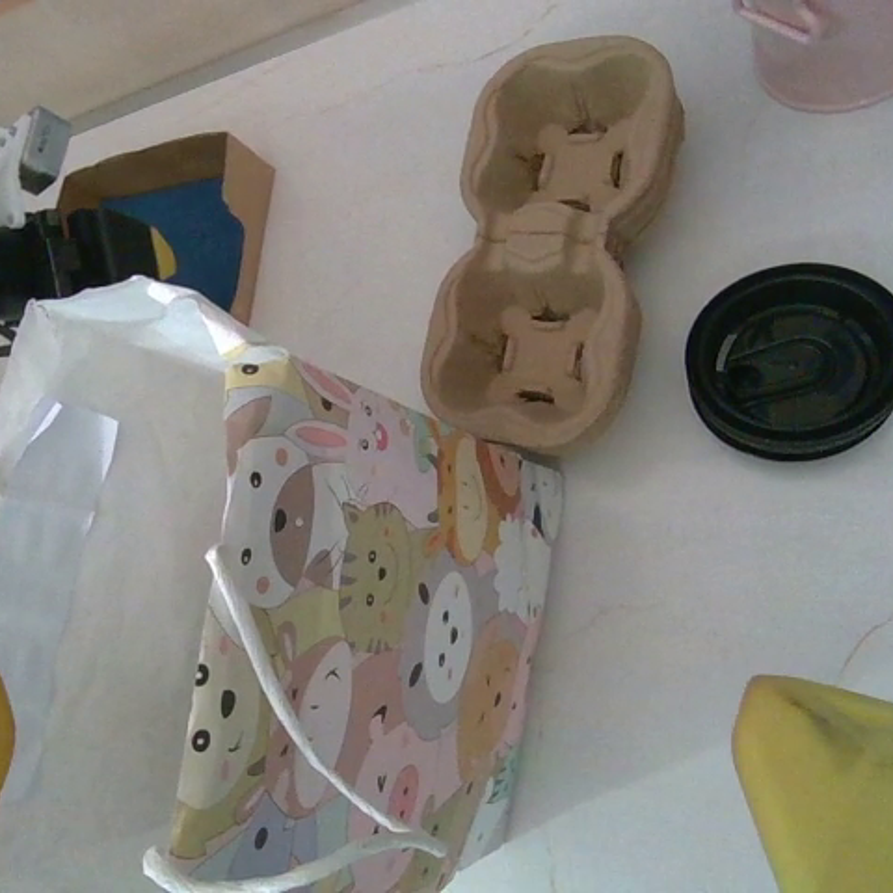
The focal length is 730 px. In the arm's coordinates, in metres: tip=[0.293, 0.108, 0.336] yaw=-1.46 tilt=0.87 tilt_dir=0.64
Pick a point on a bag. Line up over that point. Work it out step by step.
Bag: at (393, 549)
Where the gripper would land: (706, 656)
Error right in the image ≈ -0.076 m
Error up in the image ≈ 0.039 m
Image right, in the arm's axes = (cos(yaw), sin(yaw)) = (cos(-1.46), sin(-1.46)) = (0.111, -0.994)
Image up, in the arm's axes = (-sin(yaw), cos(yaw)) = (0.994, 0.111)
Move = error right · image right + error up · image up = -0.076 · (0.111, -0.994) + 0.039 · (0.994, 0.111) = (0.030, 0.080) m
New position = tip + move = (0.293, 0.108) + (0.030, 0.080) = (0.323, 0.188) m
Distance to move = √(0.030² + 0.080²) = 0.085 m
Lined up before moving (within 0.02 m)? 0.085 ≥ 0.02, so no
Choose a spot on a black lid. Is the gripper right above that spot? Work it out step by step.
Black lid: at (802, 352)
Where the gripper would land: (706, 656)
Error right in the image ≈ 0.060 m
Error up in the image ≈ 0.139 m
Image right, in the arm's axes = (cos(yaw), sin(yaw)) = (cos(-1.46), sin(-1.46)) = (0.111, -0.994)
Image up, in the arm's axes = (-sin(yaw), cos(yaw)) = (0.994, 0.111)
Move = error right · image right + error up · image up = 0.060 · (0.111, -0.994) + 0.139 · (0.994, 0.111) = (0.145, -0.044) m
New position = tip + move = (0.293, 0.108) + (0.145, -0.044) = (0.438, 0.064) m
Distance to move = √(0.145² + (-0.044)²) = 0.152 m
Lined up (within 0.02 m)? 0.152 ≥ 0.02, so no
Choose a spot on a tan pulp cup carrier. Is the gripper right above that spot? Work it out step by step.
Tan pulp cup carrier: at (579, 121)
Where the gripper would land: (706, 656)
Error right in the image ≈ -0.029 m
Error up in the image ≈ 0.289 m
Image right, in the arm's axes = (cos(yaw), sin(yaw)) = (cos(-1.46), sin(-1.46)) = (0.111, -0.994)
Image up, in the arm's axes = (-sin(yaw), cos(yaw)) = (0.994, 0.111)
Move = error right · image right + error up · image up = -0.029 · (0.111, -0.994) + 0.289 · (0.994, 0.111) = (0.284, 0.061) m
New position = tip + move = (0.293, 0.108) + (0.284, 0.061) = (0.577, 0.169) m
Distance to move = √(0.284² + 0.061²) = 0.290 m
Lined up (within 0.02 m)? 0.290 ≥ 0.02, so no
